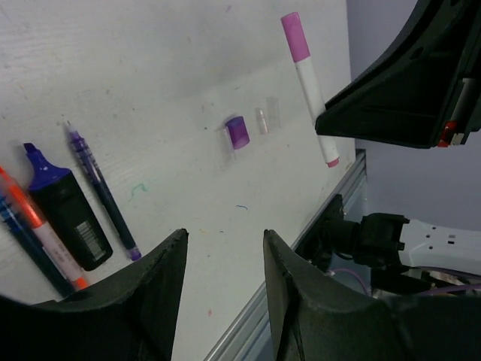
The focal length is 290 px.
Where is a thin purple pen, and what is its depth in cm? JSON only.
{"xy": [101, 192], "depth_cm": 21.7}
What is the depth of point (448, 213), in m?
0.71
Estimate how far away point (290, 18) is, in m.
0.18
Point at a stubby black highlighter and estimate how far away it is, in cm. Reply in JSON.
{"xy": [64, 207], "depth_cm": 19.1}
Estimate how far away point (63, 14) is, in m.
0.19
